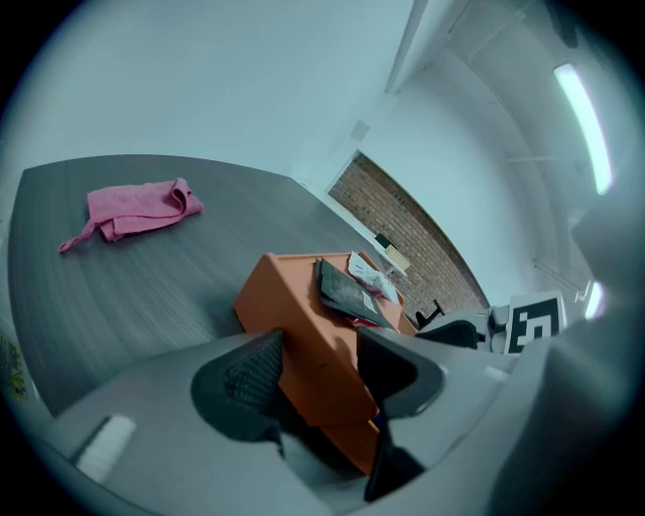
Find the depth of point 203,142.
0.31 m

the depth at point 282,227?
0.35 m

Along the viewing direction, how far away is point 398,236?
1.81 m

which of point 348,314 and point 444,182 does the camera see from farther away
Point 444,182

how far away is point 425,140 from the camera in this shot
1.23 m

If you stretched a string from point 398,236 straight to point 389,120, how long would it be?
1.36 m

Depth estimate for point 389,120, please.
1.23 m

